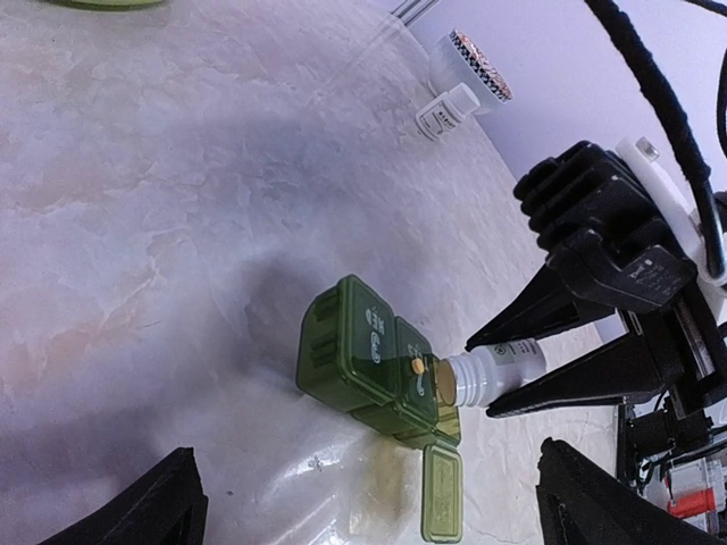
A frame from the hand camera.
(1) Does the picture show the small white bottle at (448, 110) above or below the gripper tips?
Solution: above
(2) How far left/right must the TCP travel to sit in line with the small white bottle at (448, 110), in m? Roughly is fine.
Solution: right by 0.08 m
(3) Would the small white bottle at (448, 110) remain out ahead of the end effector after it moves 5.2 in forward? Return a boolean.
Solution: true
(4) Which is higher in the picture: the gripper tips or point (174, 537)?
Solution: the gripper tips
